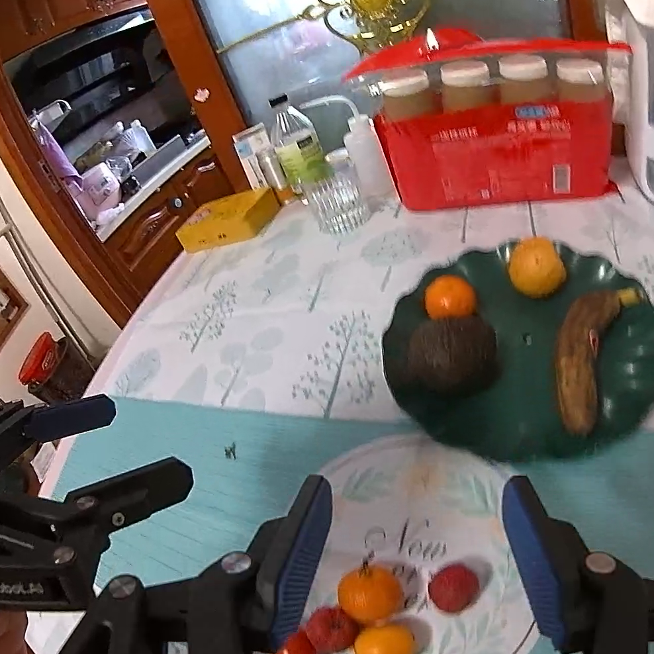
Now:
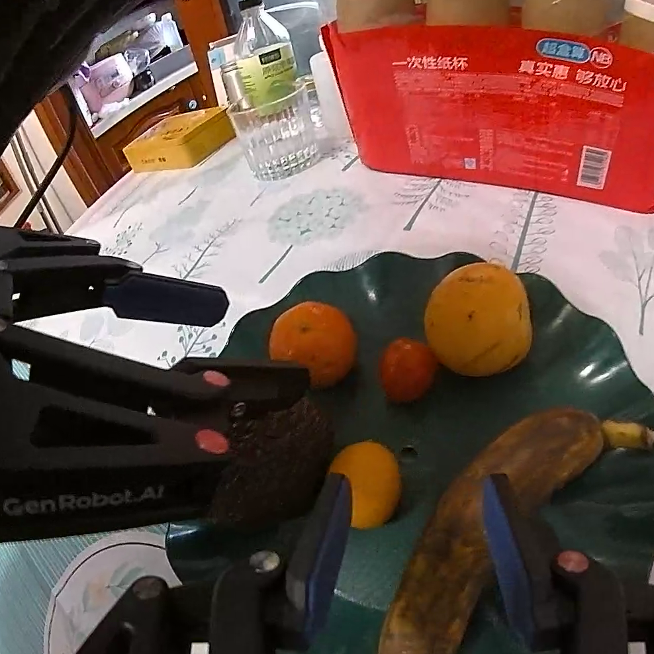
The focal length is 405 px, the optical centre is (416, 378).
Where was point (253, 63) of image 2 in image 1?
[292, 148]
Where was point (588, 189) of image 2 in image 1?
[561, 193]
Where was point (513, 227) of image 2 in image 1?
[525, 226]
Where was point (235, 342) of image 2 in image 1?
[400, 315]
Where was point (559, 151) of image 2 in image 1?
[539, 174]
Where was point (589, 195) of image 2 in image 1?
[563, 196]
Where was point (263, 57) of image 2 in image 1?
[300, 143]
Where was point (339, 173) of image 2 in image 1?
[393, 219]
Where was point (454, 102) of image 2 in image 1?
[471, 158]
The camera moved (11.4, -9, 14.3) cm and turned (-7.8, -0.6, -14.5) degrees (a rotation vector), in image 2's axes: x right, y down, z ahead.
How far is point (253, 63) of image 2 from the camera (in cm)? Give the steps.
In image 1: (292, 148)
Lens distortion: too large to triangulate
Depth ≈ 34.9 cm
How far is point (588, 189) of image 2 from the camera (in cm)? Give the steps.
In image 1: (561, 193)
Lens distortion: too large to triangulate
Depth ≈ 28.6 cm
